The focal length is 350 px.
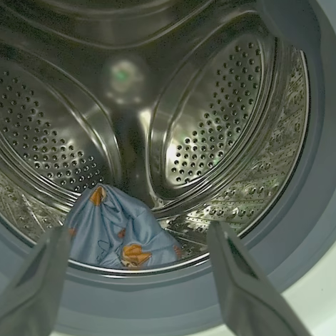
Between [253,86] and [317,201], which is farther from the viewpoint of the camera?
[253,86]

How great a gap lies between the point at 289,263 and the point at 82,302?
176 mm

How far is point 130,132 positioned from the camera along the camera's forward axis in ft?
1.795

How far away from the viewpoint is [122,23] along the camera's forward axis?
0.454m

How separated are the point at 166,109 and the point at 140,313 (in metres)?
0.325

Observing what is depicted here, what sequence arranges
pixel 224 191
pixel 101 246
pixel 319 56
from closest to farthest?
pixel 319 56 → pixel 101 246 → pixel 224 191

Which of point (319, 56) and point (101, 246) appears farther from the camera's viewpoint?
point (101, 246)

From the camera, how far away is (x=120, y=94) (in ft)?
1.684

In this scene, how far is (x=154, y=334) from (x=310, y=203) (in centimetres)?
17.4

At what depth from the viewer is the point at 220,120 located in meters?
0.575

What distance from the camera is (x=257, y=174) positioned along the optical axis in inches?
21.54

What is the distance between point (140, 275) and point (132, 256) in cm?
7.0

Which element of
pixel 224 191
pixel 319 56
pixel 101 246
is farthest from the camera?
pixel 224 191

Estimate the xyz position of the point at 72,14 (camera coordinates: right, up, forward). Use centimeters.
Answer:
(-12.1, 19.3, 43.7)

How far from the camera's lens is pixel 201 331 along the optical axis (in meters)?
0.319

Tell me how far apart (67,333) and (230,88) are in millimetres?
411

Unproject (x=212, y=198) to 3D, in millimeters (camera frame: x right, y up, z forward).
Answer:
(72, -52, 595)

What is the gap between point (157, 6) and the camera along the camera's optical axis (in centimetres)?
44.8

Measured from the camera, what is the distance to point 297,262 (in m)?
0.292

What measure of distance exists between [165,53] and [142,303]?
337 millimetres

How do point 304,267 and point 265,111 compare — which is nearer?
point 304,267

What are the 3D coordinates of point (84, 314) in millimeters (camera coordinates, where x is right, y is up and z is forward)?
(-71, -124, 291)

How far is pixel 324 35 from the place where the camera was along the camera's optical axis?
0.735 feet
